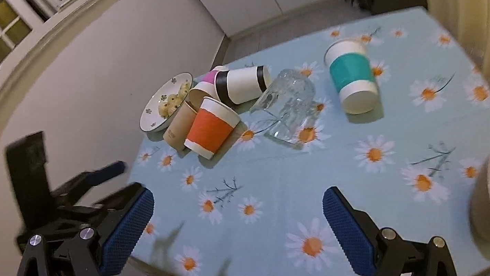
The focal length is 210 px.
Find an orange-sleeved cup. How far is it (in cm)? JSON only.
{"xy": [212, 127], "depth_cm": 34.5}
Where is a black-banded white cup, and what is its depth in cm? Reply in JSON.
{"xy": [242, 84], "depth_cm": 36.6}
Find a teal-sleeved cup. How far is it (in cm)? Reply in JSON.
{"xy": [352, 77], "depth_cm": 23.4}
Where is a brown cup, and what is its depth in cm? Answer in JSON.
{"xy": [179, 123], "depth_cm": 40.0}
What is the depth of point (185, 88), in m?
0.533
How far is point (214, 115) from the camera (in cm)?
34.4
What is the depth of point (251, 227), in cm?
26.0
